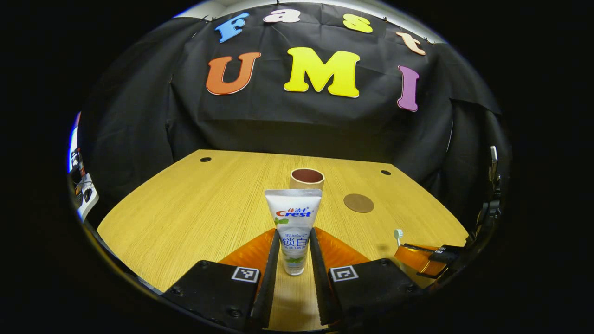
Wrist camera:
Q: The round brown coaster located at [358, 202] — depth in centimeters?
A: 37 centimeters
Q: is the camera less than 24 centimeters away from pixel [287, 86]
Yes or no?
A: no
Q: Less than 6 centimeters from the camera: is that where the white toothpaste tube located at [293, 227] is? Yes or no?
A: no
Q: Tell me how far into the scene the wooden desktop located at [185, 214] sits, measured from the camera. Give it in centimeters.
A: 27 centimeters
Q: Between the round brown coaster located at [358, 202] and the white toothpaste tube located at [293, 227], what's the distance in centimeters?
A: 31 centimeters
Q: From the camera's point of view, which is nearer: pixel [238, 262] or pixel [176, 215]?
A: pixel [238, 262]
